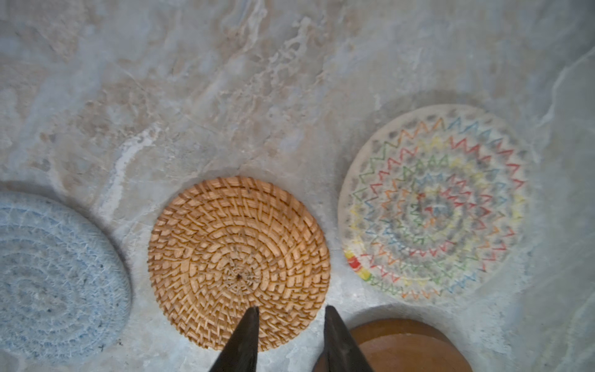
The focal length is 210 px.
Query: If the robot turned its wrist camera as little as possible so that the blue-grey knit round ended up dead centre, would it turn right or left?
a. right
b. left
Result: b. left
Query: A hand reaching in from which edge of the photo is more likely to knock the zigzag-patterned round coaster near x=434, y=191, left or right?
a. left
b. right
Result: b. right
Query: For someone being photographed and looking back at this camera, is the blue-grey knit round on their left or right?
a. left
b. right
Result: b. right
